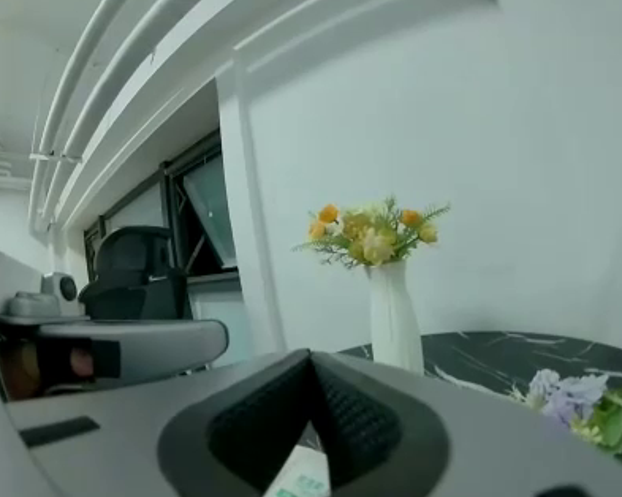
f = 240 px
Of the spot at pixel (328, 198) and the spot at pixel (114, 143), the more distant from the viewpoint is the spot at pixel (114, 143).
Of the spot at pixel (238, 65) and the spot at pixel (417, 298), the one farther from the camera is the spot at pixel (238, 65).
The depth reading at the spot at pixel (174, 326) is 0.13 m.
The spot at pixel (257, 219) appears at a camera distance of 0.83 m.
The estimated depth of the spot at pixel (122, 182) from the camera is 1.72 m.
